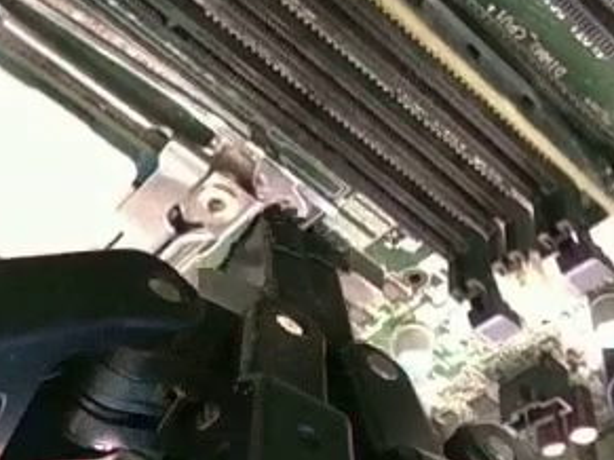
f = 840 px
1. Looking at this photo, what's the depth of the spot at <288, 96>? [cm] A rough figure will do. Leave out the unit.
15
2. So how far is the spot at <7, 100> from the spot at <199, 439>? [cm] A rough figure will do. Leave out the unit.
8
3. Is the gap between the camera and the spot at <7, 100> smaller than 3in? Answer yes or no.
No.
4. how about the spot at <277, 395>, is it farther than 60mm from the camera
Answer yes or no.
Yes.
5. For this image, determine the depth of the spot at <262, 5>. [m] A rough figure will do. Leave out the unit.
0.14
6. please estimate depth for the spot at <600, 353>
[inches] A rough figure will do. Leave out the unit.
7
